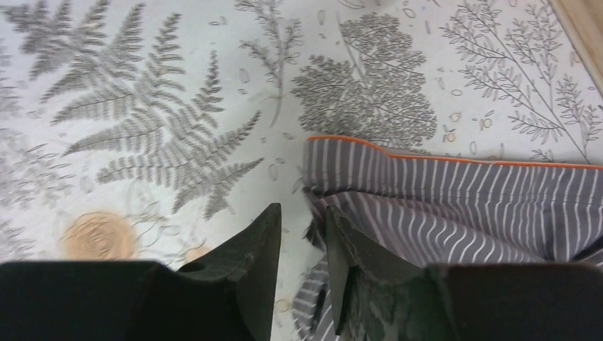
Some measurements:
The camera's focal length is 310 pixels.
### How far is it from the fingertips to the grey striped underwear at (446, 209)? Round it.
4 inches

